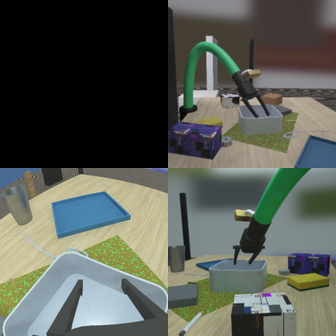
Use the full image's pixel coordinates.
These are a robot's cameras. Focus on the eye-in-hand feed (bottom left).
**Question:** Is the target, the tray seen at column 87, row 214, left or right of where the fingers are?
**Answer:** Left, I think.

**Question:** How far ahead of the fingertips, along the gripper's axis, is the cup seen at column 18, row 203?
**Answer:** Approx. 15.8 cm.

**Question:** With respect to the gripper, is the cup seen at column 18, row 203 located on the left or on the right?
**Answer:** The answer is left.

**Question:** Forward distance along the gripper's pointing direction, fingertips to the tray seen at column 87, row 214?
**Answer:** The tray seen at column 87, row 214 is 22.2 cm ahead.

